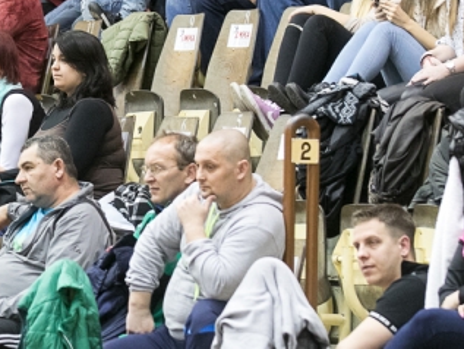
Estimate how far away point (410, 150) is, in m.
11.18
